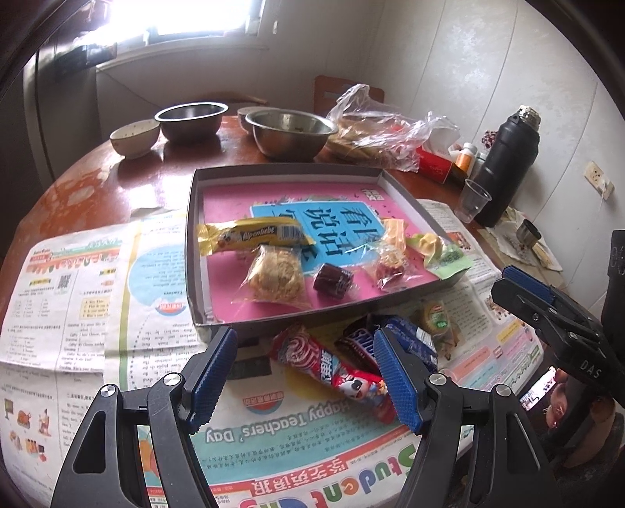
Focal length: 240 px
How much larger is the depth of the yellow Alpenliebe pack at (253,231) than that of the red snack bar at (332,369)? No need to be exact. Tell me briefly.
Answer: By about 60 millimetres.
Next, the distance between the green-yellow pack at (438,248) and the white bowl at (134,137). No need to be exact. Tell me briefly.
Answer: Straight line: 526 millimetres.
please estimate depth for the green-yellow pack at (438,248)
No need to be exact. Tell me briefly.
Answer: Close to 261 millimetres.
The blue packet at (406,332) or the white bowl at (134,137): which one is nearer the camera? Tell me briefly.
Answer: Pretty sure it's the blue packet.
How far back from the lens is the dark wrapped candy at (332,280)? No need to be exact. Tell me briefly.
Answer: It's about 205 millimetres away.
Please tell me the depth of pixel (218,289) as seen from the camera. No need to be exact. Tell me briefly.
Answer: 201 millimetres or so.
